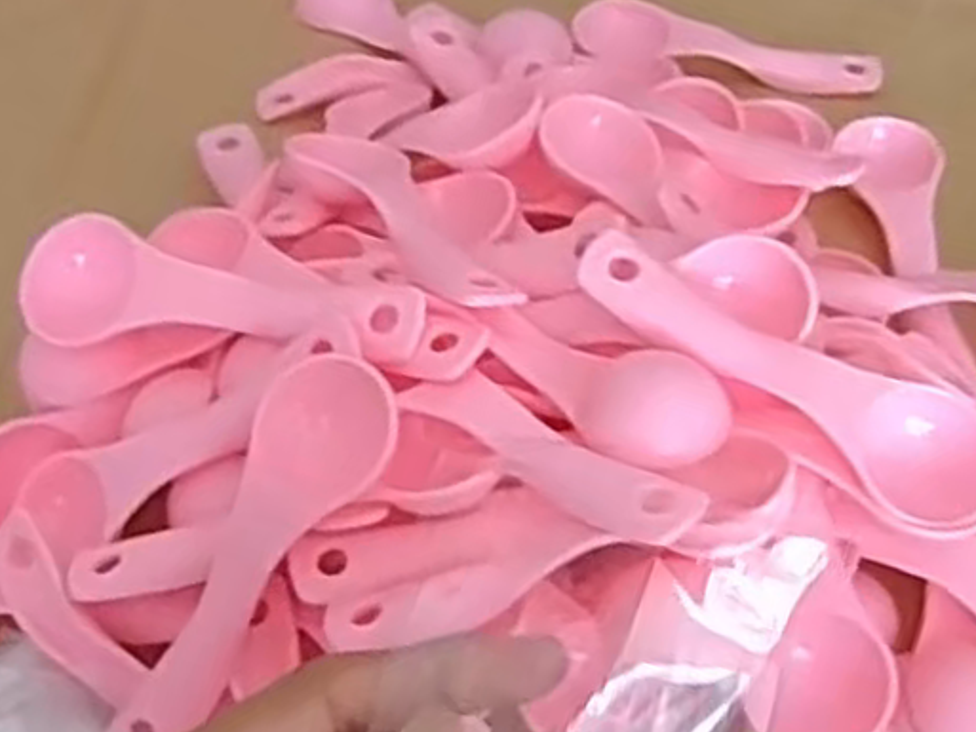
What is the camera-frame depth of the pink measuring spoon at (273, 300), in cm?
33.2
